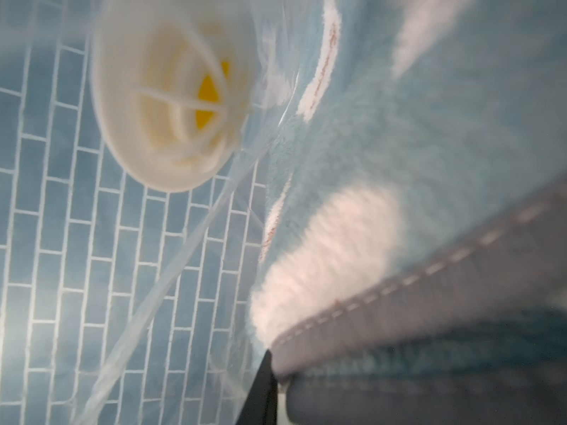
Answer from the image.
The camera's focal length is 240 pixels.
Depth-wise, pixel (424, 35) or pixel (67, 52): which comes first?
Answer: Out of pixel (424, 35) and pixel (67, 52), closest to the camera is pixel (424, 35).
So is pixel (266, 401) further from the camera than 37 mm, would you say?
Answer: Yes
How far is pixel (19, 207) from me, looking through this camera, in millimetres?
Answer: The camera sees pixel (19, 207) at a depth of 436 mm.
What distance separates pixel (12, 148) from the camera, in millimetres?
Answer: The image puts pixel (12, 148) at a depth of 429 mm.
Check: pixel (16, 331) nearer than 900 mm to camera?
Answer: Yes
